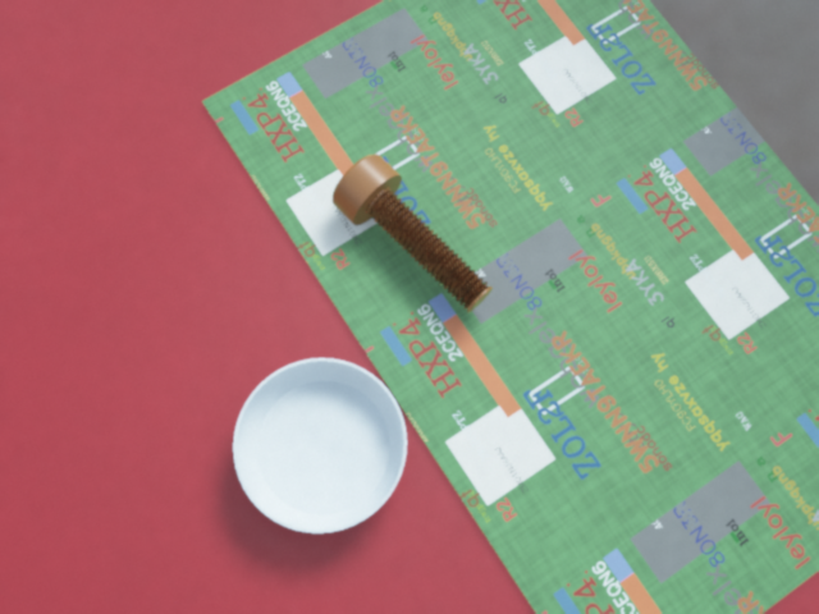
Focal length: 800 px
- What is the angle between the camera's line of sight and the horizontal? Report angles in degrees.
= 75
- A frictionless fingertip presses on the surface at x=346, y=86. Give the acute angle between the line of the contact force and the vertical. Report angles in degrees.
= 0
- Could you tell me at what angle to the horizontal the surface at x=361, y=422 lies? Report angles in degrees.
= 0
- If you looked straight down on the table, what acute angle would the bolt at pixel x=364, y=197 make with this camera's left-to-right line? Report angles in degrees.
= 45
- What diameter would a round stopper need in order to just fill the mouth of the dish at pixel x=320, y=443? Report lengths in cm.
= 9
